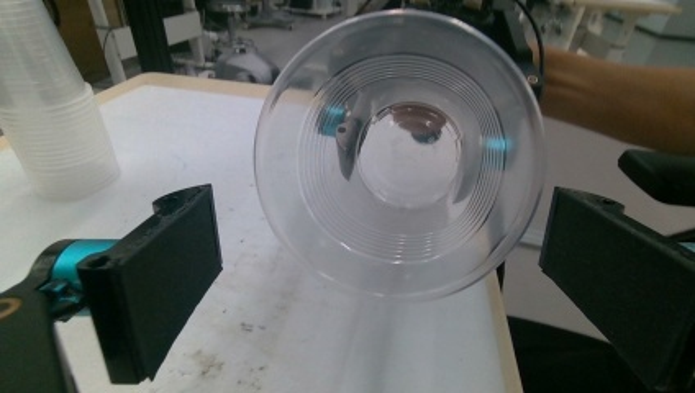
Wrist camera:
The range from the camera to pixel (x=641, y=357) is 71 millimeters.
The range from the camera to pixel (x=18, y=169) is 360 millimeters.
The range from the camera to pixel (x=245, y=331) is 231 millimeters.
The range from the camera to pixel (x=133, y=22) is 1185 millimeters.
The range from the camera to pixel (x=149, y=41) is 1218 millimeters.
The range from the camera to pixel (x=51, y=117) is 288 millimeters.
